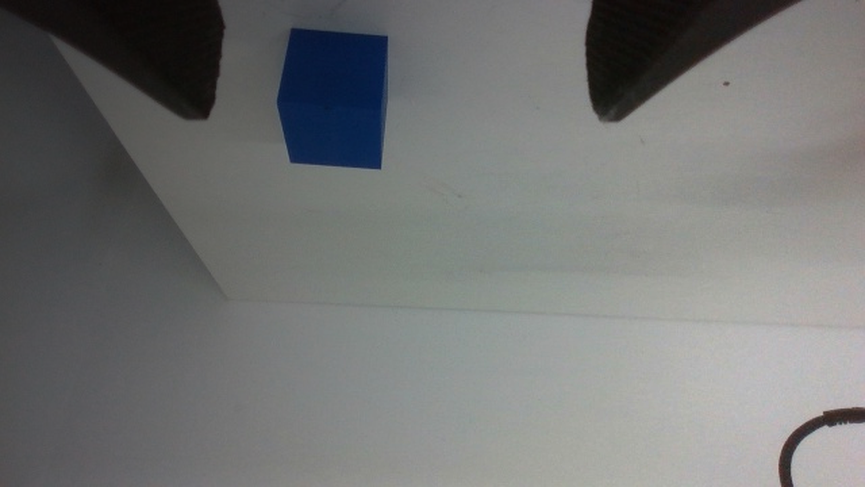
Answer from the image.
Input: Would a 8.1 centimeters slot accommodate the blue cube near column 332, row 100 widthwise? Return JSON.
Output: {"value": true}
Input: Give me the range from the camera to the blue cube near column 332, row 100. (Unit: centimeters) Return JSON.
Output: {"value_cm": 28.6}
